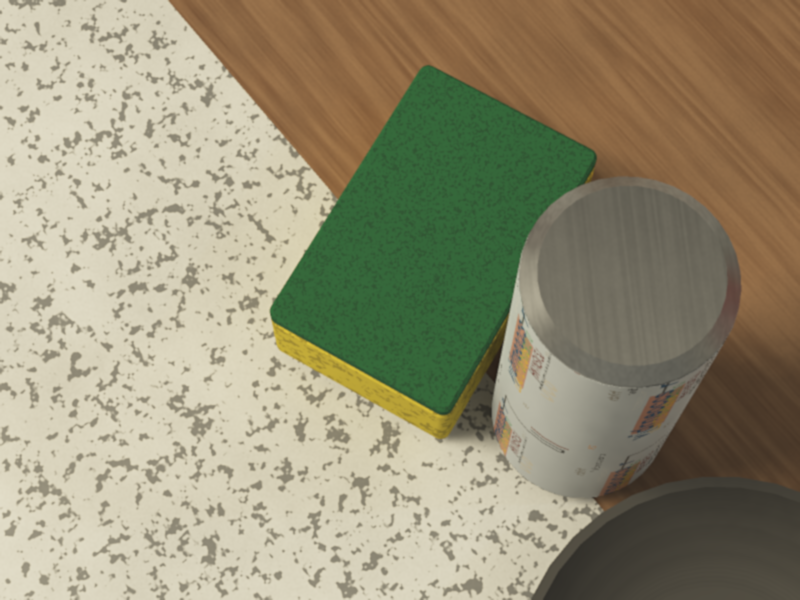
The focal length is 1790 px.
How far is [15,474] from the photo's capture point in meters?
0.545

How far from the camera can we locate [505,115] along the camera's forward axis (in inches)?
21.35

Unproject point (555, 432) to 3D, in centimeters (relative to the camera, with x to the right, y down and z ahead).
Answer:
(4.1, 3.5, 47.5)

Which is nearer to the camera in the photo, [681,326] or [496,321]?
[681,326]

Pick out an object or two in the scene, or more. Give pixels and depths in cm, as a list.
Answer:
- sponge (426, 251): 52.9 cm

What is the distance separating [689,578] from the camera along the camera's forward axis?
529 millimetres

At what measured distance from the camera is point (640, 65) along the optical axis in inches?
23.11

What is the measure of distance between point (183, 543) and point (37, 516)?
1.78 inches

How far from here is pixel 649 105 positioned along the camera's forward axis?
1.911ft

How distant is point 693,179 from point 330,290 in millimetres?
130

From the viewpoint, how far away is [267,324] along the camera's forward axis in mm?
560

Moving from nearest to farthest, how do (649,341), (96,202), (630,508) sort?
(649,341)
(630,508)
(96,202)

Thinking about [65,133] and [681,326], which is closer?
[681,326]

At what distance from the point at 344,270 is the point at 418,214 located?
28 millimetres

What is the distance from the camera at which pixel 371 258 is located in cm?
52.8

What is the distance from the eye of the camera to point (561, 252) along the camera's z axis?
1.392 feet

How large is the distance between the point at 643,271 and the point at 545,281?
2.3cm

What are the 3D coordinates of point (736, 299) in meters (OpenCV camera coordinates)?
(0.080, 0.000, 0.424)
